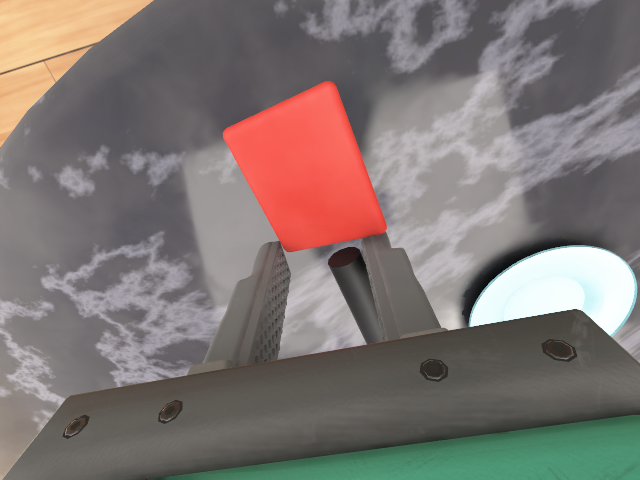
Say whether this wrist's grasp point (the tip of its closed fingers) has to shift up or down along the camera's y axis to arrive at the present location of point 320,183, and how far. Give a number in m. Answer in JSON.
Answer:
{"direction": "up", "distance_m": 0.026}

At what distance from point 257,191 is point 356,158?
0.148ft

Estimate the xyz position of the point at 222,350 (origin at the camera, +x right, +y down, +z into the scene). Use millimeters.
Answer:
(-28, 32, 91)

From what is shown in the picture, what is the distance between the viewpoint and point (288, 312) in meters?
0.238

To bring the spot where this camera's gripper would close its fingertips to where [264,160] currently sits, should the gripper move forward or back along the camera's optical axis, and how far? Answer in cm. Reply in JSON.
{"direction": "back", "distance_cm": 2.9}

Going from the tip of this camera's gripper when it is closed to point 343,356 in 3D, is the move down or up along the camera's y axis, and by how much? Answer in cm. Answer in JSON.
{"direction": "down", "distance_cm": 1.9}

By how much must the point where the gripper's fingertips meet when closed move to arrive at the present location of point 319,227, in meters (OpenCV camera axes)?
(-0.002, -0.010, -0.020)

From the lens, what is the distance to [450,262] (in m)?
0.217

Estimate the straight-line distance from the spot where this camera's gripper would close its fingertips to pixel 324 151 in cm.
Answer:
5.3

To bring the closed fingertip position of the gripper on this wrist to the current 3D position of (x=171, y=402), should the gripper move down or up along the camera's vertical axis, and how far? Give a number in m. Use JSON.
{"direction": "down", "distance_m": 0.028}

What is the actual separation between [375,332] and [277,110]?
0.361 ft

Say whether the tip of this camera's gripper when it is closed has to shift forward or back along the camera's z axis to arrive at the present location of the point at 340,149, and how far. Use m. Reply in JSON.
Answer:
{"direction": "back", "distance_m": 0.041}

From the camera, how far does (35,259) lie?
0.218 meters

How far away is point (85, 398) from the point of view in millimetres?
70

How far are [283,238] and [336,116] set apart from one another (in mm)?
59

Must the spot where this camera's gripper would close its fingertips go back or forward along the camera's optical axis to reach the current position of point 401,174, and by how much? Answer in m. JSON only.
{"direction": "forward", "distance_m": 0.036}

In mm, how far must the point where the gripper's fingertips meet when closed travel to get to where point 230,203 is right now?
78

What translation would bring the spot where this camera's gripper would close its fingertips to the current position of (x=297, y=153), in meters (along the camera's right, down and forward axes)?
(-0.010, -0.037, -0.035)

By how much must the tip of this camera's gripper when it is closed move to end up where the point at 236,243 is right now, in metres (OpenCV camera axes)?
(-0.057, -0.002, 0.058)

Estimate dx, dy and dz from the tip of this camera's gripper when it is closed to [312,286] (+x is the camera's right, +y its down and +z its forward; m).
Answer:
(-0.007, 0.029, 0.074)
